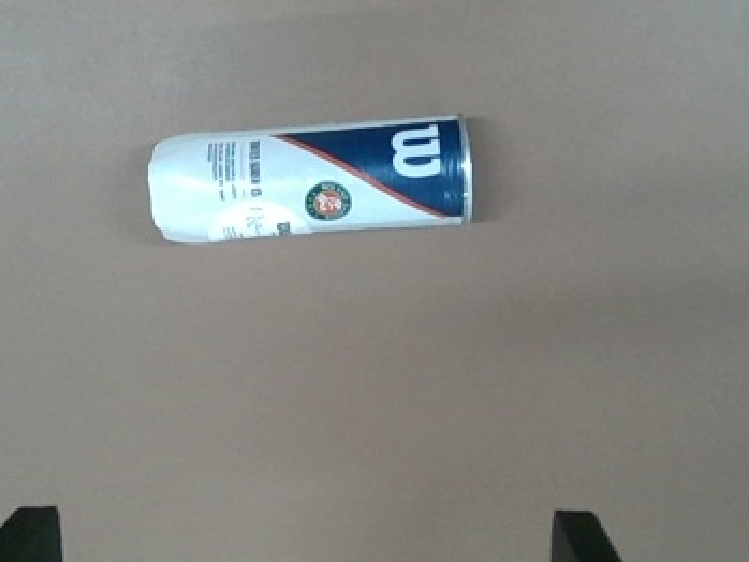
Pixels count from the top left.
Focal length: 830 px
<question>Would a 100 mm slot accommodate the can widthwise? (yes/no)</question>
<answer>Yes.</answer>
<question>What is the length of the can at its widest or tallest, whichever is longer? Roughly is fine.</question>
<answer>208 mm.</answer>
